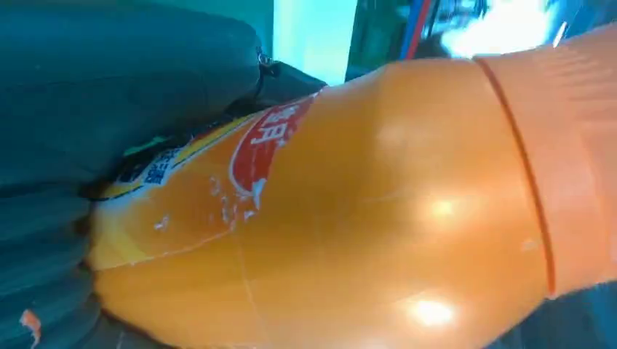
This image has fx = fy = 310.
Input: Where along the depth axis is the spot at pixel column 265, row 30, counting from the camera? (Unit: mm) Roughly is fine.
Output: 629
Input: Tell me if the spot at pixel column 274, row 27 is beyond 950 millimetres from the camera.
Output: no
Input: What's the camera depth reading for the spot at pixel column 323, row 74? (Unit: mm) Roughly is fine.
Output: 999
Input: Not the pixel distance, the real one: how far is the spot at pixel column 265, row 30 from the spot at pixel column 323, row 74? (Unit: mm) Roughly is fine.
Output: 393
